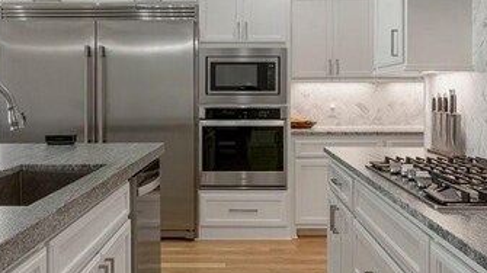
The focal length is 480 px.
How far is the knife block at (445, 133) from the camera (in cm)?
275.0
